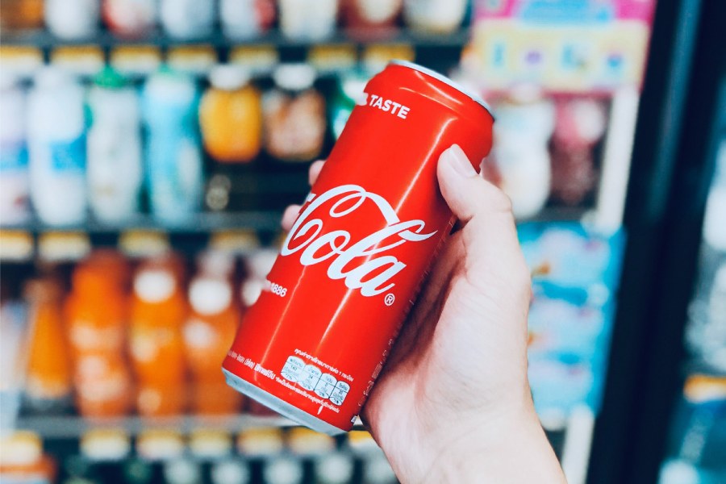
Side to side, the width of the red soda can at (358, 252) is about 2.2 in.
From the viewpoint of this photo, the can lid is 15.7 in away.
In the real world, the longest dimension of the red soda can at (358, 252) is about 5.9 in.
The longest visible dimension of the can lid is 1.8 in.
